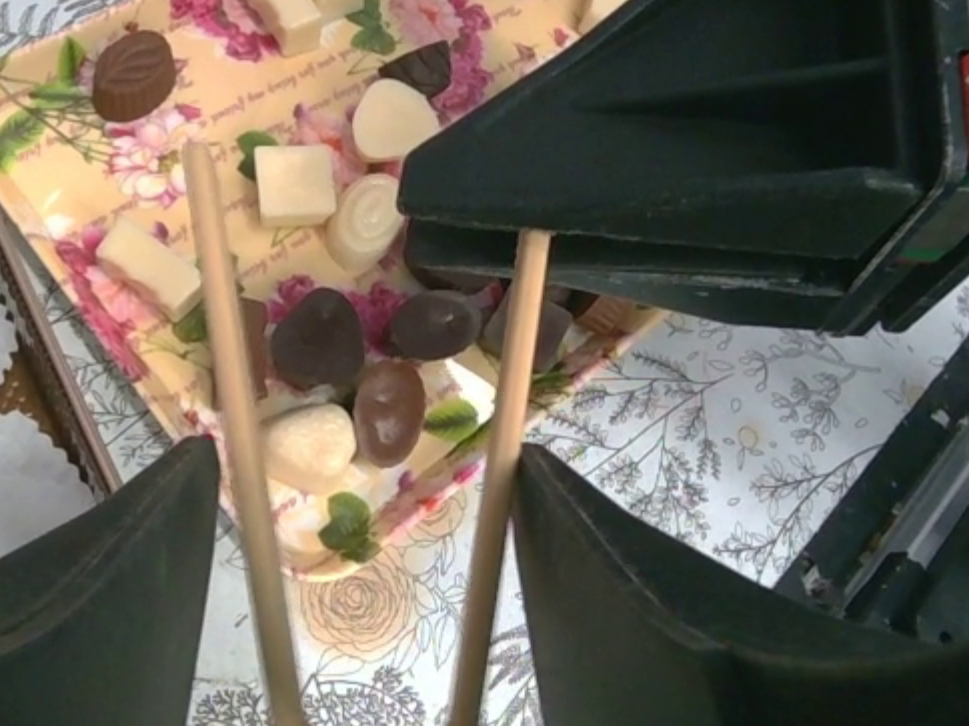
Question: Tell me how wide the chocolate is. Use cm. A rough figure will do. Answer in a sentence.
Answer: The real-world width of the chocolate is close to 3 centimetres.

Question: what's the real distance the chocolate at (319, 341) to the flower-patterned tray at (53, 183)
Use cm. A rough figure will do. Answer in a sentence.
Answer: From the chocolate to the flower-patterned tray it is 11 centimetres.

